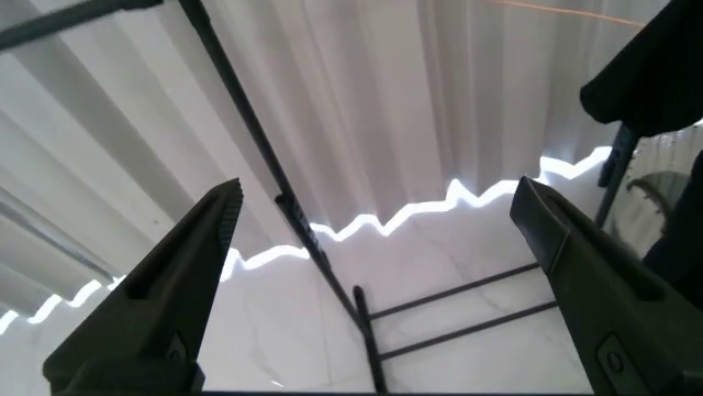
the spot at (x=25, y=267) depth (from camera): 134cm
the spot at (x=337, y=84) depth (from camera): 103cm
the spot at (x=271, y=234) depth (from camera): 142cm
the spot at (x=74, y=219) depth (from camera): 121cm
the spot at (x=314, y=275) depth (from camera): 133cm
